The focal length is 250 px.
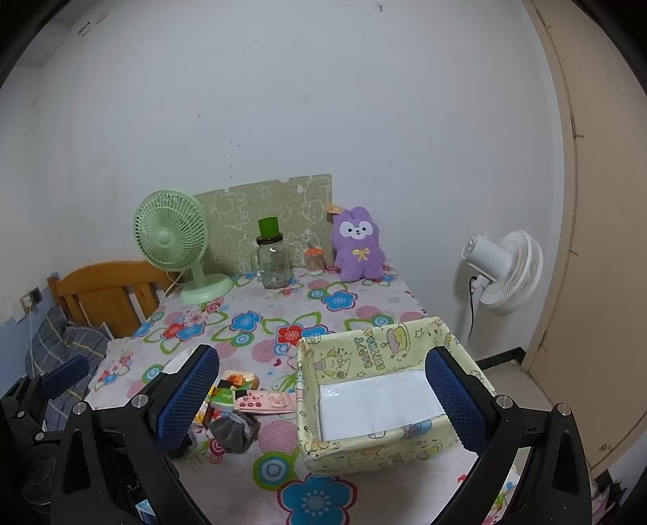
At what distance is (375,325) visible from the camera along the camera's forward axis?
0.475 metres

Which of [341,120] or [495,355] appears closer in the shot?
[341,120]

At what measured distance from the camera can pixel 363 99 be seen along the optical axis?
0.590m

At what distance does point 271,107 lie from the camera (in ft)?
1.943

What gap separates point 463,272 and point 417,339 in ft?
2.158

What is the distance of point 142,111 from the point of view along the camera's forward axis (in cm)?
53.7

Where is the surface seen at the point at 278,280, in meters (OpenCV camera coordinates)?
(-0.114, 0.011, 0.658)

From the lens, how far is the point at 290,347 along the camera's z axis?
0.441 metres

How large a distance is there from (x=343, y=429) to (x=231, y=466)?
0.489 ft

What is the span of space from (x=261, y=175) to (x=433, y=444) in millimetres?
736

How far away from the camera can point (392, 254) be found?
0.791m

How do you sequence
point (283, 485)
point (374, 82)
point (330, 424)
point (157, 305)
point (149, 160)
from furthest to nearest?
point (157, 305)
point (149, 160)
point (374, 82)
point (330, 424)
point (283, 485)

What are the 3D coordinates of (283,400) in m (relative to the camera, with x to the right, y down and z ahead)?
(-0.053, 0.173, 0.314)

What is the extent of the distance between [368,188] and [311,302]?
38.4 centimetres

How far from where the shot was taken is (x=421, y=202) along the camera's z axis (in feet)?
2.379

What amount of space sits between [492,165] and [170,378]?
3.242 ft

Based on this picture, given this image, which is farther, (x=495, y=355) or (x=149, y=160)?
(x=495, y=355)

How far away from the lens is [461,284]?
848mm

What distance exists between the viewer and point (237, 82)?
54.7 cm

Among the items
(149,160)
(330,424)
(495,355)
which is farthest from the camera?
(495,355)

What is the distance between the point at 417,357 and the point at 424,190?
576 mm

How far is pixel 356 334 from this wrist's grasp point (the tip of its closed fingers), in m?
0.187

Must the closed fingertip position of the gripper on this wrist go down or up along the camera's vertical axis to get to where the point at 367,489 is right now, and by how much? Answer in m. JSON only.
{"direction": "down", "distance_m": 0.194}

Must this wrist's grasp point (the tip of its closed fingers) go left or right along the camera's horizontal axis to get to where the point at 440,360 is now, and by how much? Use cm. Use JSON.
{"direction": "right", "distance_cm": 5.0}

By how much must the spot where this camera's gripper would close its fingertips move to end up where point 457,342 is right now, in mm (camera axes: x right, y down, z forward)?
(162, 43, 132)

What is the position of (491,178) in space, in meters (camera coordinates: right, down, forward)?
(0.605, -0.350, 0.685)

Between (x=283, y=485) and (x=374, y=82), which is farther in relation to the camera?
(x=374, y=82)
